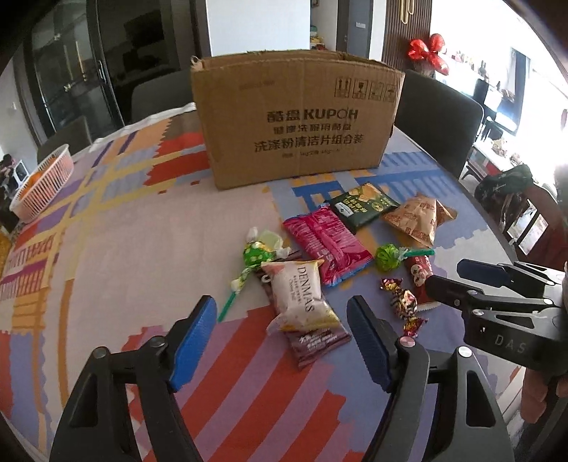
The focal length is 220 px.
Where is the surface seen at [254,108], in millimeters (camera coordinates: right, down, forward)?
(-25, -126, 178)

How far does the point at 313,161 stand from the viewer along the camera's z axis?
0.814 feet

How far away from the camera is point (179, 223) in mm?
227

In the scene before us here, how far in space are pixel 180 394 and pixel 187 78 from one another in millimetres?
812

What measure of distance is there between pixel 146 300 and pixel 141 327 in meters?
0.027

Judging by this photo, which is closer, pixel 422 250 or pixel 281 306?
pixel 281 306

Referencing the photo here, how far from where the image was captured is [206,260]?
198 mm

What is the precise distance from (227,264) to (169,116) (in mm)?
521

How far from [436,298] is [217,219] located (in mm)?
220

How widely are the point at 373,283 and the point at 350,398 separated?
3.97 inches

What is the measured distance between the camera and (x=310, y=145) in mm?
228

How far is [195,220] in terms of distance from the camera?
9.00 inches

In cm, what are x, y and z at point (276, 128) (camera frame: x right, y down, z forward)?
(-0.5, -11.6, 20.1)

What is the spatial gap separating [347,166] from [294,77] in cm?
14.1

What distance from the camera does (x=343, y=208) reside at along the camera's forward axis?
0.217 meters

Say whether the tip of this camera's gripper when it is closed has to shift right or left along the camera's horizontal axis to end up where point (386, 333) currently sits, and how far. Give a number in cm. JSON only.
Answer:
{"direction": "right", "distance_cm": 4.4}

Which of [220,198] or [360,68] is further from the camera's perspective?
[220,198]

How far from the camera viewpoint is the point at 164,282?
184 mm

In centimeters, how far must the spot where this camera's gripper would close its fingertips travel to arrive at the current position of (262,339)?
4.9

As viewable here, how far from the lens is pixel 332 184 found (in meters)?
0.259

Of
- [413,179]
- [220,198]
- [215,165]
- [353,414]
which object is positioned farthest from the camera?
[413,179]

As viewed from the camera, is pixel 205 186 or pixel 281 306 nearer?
pixel 281 306

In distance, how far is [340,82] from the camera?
0.548ft

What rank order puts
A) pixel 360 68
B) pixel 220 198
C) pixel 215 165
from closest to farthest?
pixel 360 68, pixel 215 165, pixel 220 198

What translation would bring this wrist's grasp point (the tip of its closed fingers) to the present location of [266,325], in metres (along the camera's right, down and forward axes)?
(-0.011, 0.031, 0.032)

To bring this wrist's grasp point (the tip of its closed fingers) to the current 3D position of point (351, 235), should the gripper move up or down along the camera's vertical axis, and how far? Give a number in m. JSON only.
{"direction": "up", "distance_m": 0.041}

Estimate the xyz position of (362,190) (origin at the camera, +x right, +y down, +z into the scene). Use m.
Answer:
(0.095, -0.060, 0.238)
